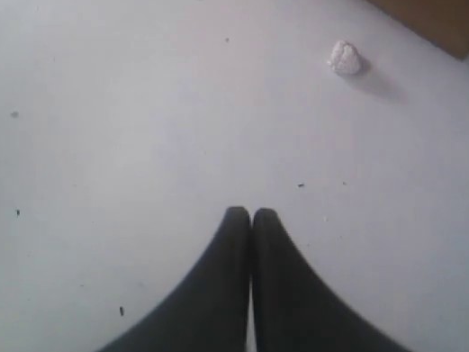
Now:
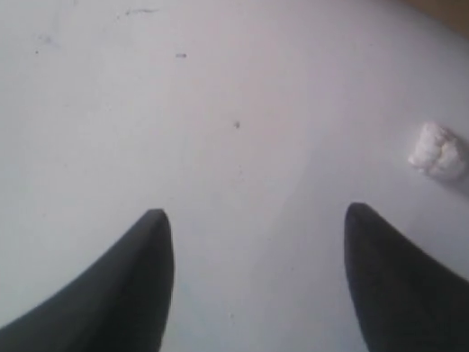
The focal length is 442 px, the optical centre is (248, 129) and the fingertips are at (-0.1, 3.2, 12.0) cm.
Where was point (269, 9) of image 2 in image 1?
out of view
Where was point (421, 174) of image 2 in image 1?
[333, 71]
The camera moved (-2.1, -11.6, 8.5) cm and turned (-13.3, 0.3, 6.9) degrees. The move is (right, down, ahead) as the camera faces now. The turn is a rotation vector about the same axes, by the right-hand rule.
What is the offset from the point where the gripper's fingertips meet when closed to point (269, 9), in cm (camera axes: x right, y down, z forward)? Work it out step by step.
Match in image 1: out of view, so can't triangulate
Estimated depth ≈ 17.3 cm
Right of the camera = (x - centre x) * depth / focal length = (269 - 248) * 17.3 / 442 = 0.8 cm
Down from the camera = (y - centre y) * depth / focal length = (9 - 129) * 17.3 / 442 = -4.7 cm
Offset = (right, down, depth) - fingertips = (0.8, -4.7, 17.3) - (-0.1, 3.2, 12.0) = (0.9, -7.9, 5.3) cm
Between the fingers? no
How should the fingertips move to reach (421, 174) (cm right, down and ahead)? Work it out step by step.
Match in image 1: (333, 71)
Lens distortion: small
With the camera's turn undone = (333, 71) rotated by (13.3, -0.3, -6.9) degrees = (321, -49)
Disparity in y = -49 - 174 = -223 px
Pixels from centre = -49 - 129 = -178 px
Depth = (focal length * move down - pixels from centre * move ahead) / disparity = (442 * (-11.6) - (-178) * 8.5) / (-223) = (-5127.2 - (-1513)) / (-223) = -3614.2 / (-223) = 16.2 cm
Right of the camera = (x - centre x) * depth / focal length = (421 - 248) * 16.2 / 442 = 6.3 cm
Down from the camera = (y - centre y) * depth / focal length = (174 - 129) * 16.2 / 442 = 1.6 cm
Offset = (right, down, depth) - fingertips = (6.3, 1.6, 16.2) - (-0.1, 3.2, 12.0) = (6.4, -1.6, 4.2) cm
Between the fingers? no
